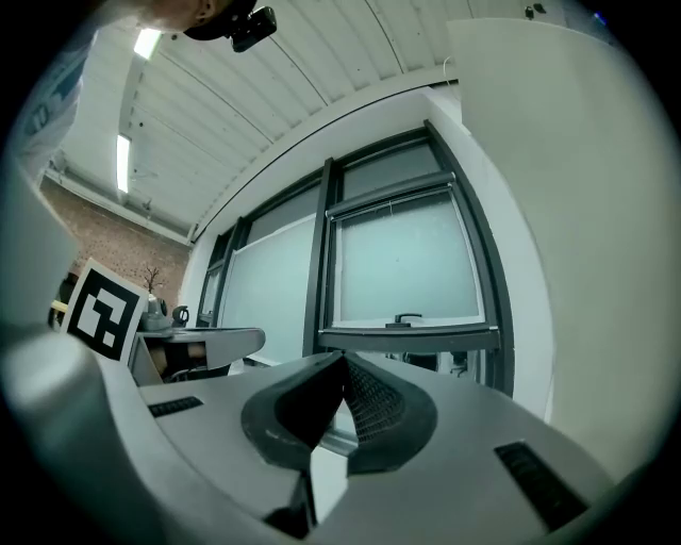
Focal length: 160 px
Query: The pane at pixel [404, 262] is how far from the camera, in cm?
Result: 80.1 centimeters
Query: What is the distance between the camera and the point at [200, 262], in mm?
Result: 2157 millimeters
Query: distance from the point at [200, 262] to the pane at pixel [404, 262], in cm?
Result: 302.6 centimeters
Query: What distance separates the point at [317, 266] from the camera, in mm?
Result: 934 millimeters
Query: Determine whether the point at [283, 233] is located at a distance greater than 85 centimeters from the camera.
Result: yes
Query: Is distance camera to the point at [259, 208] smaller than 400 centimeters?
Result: yes
